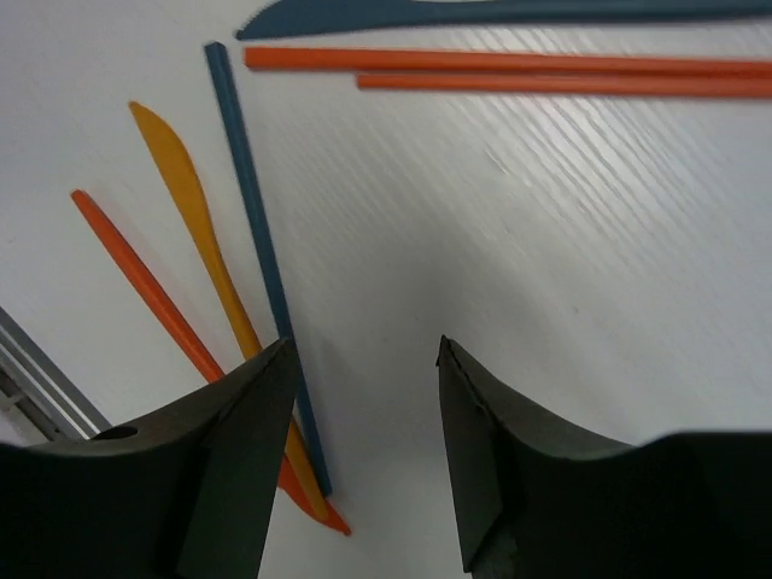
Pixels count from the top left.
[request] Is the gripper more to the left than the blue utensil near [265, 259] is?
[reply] no
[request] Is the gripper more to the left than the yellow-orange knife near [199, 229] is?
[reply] no
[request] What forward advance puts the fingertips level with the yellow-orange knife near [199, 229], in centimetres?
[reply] 5.9
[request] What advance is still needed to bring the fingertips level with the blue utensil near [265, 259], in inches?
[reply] 1.9
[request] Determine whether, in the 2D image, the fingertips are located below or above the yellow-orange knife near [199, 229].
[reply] below
